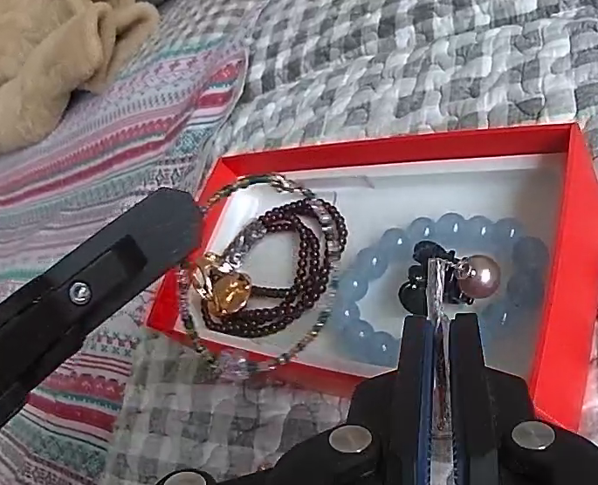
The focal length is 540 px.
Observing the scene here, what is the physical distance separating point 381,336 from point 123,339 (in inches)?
12.28

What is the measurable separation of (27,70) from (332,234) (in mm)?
821

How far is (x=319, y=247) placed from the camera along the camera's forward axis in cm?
22.7

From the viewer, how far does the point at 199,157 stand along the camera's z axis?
455mm

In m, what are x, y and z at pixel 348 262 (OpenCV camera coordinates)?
(0.019, 0.008, 0.211)

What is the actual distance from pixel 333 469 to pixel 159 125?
0.586m

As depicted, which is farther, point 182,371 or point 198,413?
point 182,371

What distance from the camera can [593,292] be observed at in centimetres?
16.8

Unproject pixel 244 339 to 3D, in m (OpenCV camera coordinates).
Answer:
(-0.024, 0.040, 0.218)

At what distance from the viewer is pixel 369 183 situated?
222 mm

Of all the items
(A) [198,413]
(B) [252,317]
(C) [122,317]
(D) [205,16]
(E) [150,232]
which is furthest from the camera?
(D) [205,16]

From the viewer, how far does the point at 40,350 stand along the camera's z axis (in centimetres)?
10.0

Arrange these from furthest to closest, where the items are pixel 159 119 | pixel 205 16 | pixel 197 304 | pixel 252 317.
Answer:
1. pixel 205 16
2. pixel 159 119
3. pixel 197 304
4. pixel 252 317

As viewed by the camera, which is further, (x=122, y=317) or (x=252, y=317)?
(x=122, y=317)

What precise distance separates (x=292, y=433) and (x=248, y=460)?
0.028 meters

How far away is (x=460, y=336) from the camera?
4.25 inches

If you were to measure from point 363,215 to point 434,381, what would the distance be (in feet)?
0.408

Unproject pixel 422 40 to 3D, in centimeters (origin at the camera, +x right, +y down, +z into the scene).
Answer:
(8.5, -14.6, 36.0)

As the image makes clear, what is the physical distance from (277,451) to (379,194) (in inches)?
4.94

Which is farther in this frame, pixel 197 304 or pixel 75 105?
pixel 75 105

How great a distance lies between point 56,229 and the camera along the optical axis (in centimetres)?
70.4

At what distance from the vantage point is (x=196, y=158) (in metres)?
0.460

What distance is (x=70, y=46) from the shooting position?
0.710m
